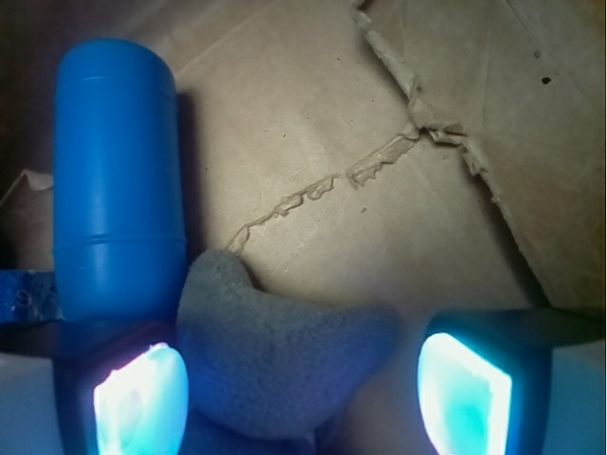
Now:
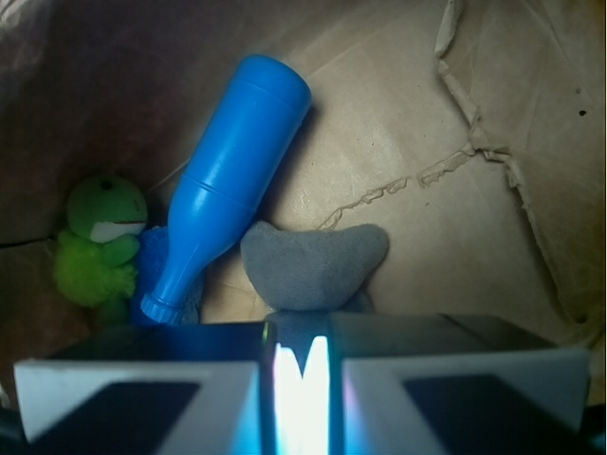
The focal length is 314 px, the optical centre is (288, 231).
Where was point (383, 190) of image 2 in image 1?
[303, 195]
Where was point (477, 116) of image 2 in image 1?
[416, 84]
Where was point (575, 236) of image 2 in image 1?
[564, 235]
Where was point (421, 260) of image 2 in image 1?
[364, 289]
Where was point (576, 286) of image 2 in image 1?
[576, 304]
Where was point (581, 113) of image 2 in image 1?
[545, 80]
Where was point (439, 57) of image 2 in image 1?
[358, 7]
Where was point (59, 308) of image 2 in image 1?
out of view
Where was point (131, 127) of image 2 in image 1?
out of view
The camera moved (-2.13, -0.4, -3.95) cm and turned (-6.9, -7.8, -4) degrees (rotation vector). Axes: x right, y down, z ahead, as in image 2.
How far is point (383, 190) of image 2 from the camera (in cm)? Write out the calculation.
Same point in image 1: (303, 195)
Lens distortion: small
Without the rotation = (303, 195) rotated by (6.9, 7.8, 4) degrees = (351, 158)
Parallax in x = 351 - 383 = -32 px
Pixels from centre = 351 - 288 = 63 px
Depth = (focal length · move right - pixels from centre · move ahead) / parallax = (314 · (-2.13) - 63 · (-3.95)) / (-32) = (-668.82 - (-248.85)) / (-32) = -419.97 / (-32) = 13.1 cm
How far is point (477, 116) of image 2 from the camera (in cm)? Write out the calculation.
Same point in image 1: (416, 84)
Lens distortion: too large to triangulate
Estimated depth ≈ 11.4 cm
